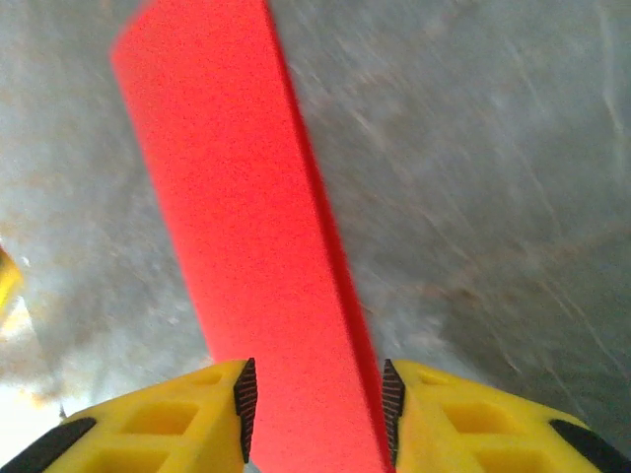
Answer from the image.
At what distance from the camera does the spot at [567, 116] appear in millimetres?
Approx. 68 mm.
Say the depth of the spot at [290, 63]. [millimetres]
Approx. 108 mm.
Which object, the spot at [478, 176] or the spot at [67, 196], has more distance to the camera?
The spot at [67, 196].
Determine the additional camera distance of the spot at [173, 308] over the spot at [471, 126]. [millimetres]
Approx. 126 mm.
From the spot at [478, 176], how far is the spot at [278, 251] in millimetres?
Approx. 73 mm.
